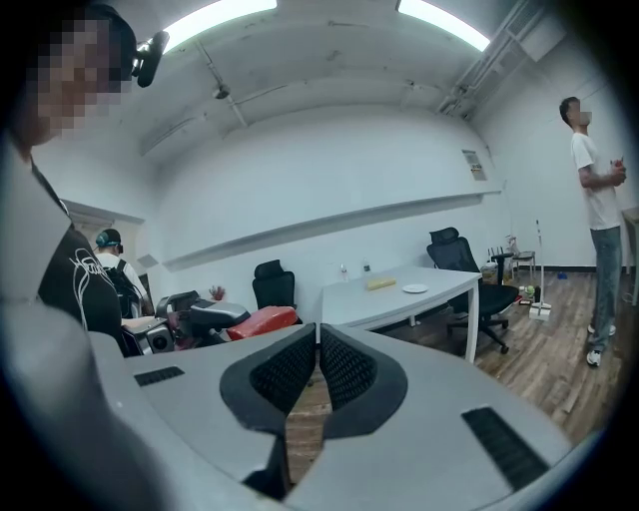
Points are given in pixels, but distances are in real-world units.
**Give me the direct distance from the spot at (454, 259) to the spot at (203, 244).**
~2.78 m

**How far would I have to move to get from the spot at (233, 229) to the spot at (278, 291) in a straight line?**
~0.85 m

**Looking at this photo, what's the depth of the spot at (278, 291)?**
~1.51 m

